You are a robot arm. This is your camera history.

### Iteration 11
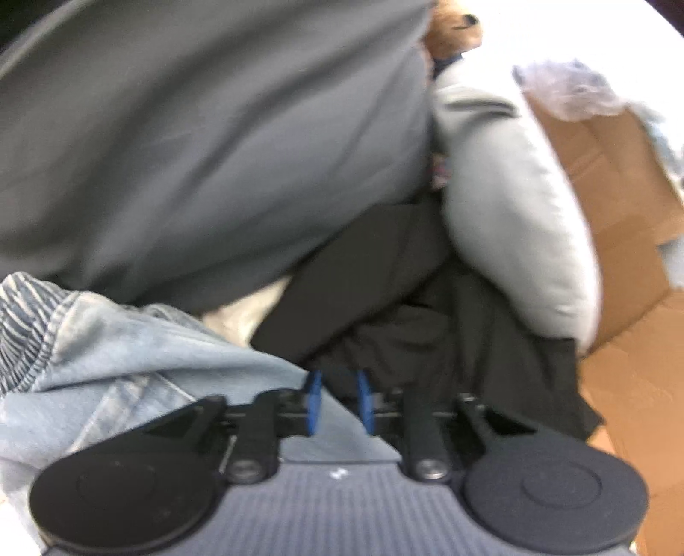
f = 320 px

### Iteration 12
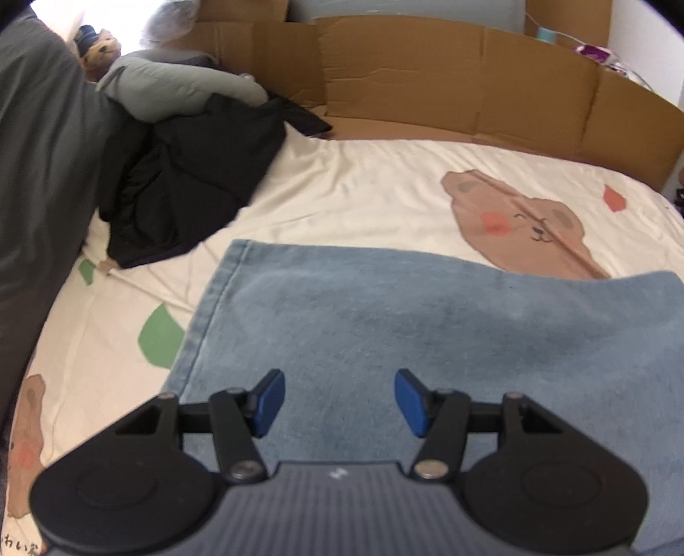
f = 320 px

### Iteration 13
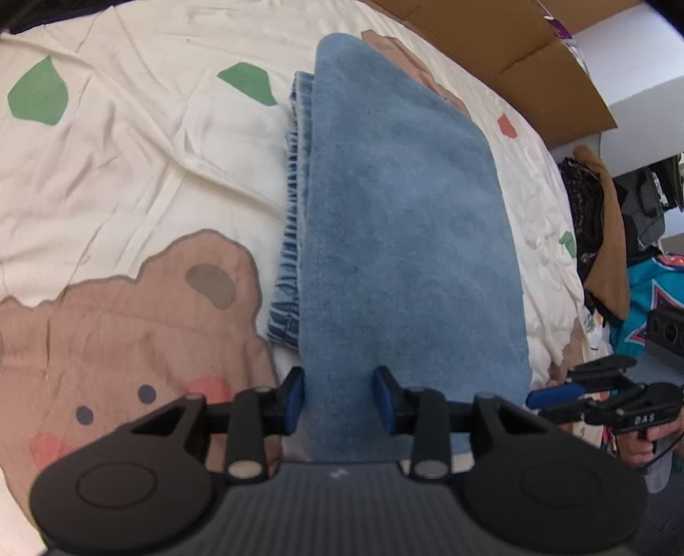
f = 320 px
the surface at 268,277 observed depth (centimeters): 19.2
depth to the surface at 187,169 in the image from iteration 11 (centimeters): 14.7
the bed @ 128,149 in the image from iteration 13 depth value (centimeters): 15.0
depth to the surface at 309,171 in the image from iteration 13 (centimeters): 14.6
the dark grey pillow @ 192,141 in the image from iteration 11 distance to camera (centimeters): 14.1
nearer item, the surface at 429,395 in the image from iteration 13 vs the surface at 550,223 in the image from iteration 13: surface at 429,395 in the image from iteration 13
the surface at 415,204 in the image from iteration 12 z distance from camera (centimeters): 34.7
